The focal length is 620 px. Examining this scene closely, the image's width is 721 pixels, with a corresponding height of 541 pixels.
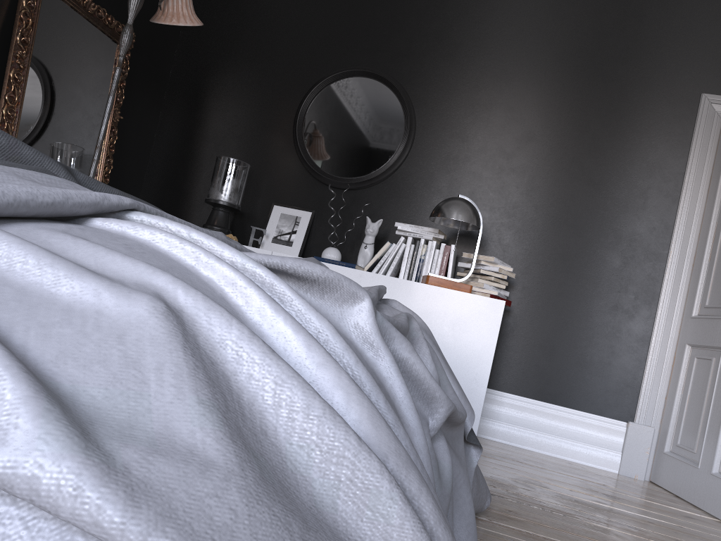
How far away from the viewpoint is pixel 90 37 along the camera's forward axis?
4011 mm

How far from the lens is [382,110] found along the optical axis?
454 centimetres

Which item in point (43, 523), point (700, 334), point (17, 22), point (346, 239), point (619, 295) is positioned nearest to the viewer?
point (43, 523)

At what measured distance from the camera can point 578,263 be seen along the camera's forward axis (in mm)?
4173

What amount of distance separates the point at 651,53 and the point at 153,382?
4532 millimetres

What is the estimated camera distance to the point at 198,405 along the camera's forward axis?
1.83ft

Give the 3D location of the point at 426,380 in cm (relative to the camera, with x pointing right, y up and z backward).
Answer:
(15, -23, -147)

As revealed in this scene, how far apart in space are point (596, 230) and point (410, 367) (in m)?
3.13

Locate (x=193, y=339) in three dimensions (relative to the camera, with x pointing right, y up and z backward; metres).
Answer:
(-0.17, -0.06, -0.63)

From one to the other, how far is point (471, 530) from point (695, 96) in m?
3.66

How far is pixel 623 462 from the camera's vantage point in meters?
3.95

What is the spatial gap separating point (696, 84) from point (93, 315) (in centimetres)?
451

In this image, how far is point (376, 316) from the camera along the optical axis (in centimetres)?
142

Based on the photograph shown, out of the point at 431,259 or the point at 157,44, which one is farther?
the point at 157,44

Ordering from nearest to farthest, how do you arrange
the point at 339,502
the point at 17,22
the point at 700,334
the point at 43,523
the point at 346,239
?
the point at 43,523, the point at 339,502, the point at 17,22, the point at 700,334, the point at 346,239

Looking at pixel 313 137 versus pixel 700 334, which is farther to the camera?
pixel 313 137

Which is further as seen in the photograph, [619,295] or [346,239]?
[346,239]

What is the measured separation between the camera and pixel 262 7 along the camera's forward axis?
16.0 feet

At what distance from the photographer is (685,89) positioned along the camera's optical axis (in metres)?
4.13

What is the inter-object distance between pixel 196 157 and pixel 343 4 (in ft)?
5.31

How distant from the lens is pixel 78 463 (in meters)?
0.44

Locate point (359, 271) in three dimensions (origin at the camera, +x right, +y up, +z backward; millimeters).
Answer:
(-6, 70, -3817)

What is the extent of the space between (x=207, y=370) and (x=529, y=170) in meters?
4.02
